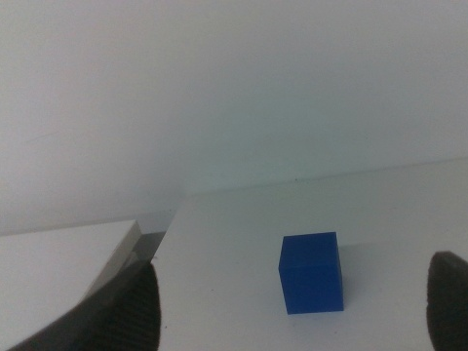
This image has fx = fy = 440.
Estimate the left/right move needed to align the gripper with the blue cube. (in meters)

Right: 0.023 meters.

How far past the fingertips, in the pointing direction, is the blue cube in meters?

0.218 meters.

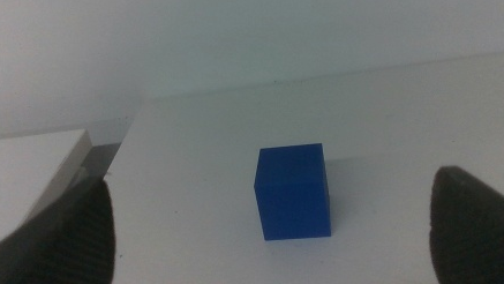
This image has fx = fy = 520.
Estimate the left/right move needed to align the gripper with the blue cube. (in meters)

Right: 0.023 meters.

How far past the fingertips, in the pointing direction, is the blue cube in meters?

0.218 meters.

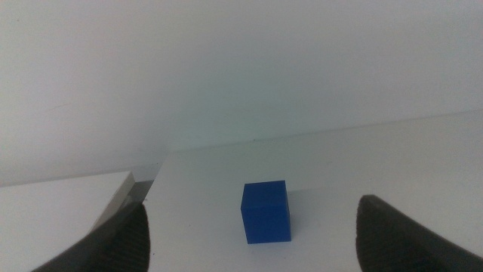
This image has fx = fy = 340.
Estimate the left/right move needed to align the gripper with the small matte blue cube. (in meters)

Right: 0.024 meters.

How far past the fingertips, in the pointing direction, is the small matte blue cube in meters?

0.218 meters.

